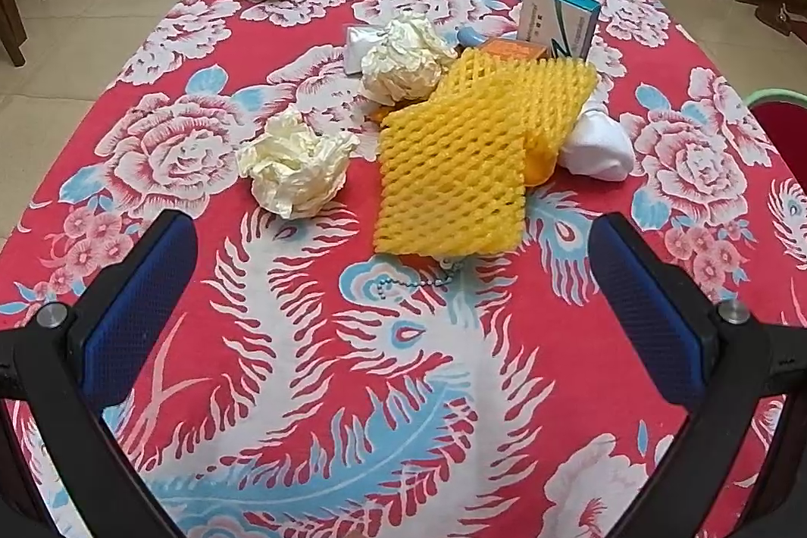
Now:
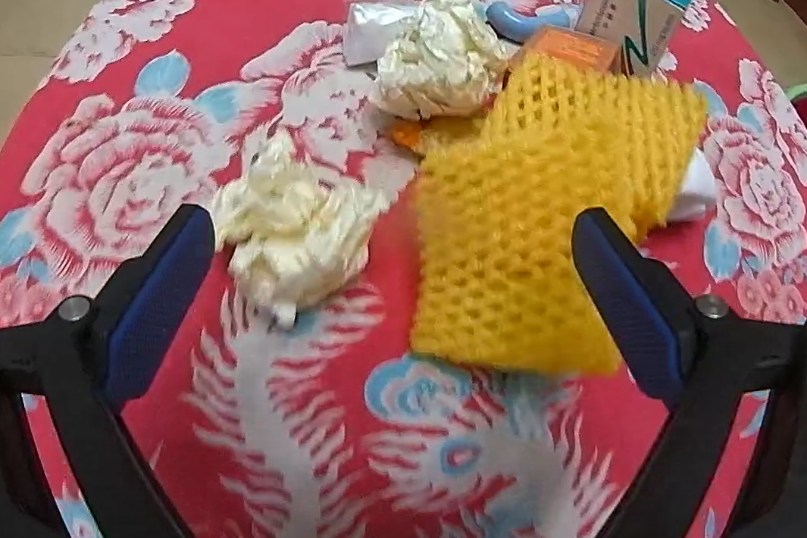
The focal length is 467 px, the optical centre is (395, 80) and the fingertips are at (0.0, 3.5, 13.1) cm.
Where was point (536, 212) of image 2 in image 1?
[456, 142]
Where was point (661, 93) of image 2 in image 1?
[559, 68]
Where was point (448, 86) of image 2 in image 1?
[407, 72]
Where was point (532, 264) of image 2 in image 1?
[453, 178]
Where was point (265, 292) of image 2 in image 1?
[272, 196]
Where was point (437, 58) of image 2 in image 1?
[399, 53]
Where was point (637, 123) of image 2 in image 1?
[537, 88]
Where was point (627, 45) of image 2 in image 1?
[554, 46]
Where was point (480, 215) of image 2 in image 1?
[420, 149]
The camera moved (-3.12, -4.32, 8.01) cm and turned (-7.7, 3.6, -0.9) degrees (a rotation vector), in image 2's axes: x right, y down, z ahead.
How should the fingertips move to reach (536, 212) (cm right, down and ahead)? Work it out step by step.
In image 1: (456, 142)
Lens distortion: small
Without the rotation = (456, 142) rotated by (7.7, -3.6, 0.9) degrees = (425, 79)
Disparity in y = 79 - 212 = -133 px
Pixels from centre = 79 - 80 = -1 px
Depth = (focal length * move down - pixels from centre * move ahead) / disparity = (467 * (-4.32) - (-1) * 8.01) / (-133) = (-2017.44 - (-8.01)) / (-133) = -2009.43 / (-133) = 15.1 cm
Right of the camera: about 4.9 cm
Down from the camera: about 4.6 cm
From the fingertips = (right, down, depth) - fingertips = (4.9, 4.6, 15.1) - (0.0, 3.5, 13.1) = (4.9, 1.1, 2.0) cm
Would the fingertips close on that exact spot? no
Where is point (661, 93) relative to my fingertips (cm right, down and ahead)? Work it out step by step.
In image 1: (559, 68)
Lens distortion: too large to triangulate
Depth: about 16.0 cm
Right of the camera: about 10.3 cm
Down from the camera: about 0.5 cm
From the fingertips = (right, down, depth) - fingertips = (10.3, 0.5, 16.0) - (0.0, 3.5, 13.1) = (10.3, -3.0, 2.9) cm
Would the fingertips close on that exact spot? no
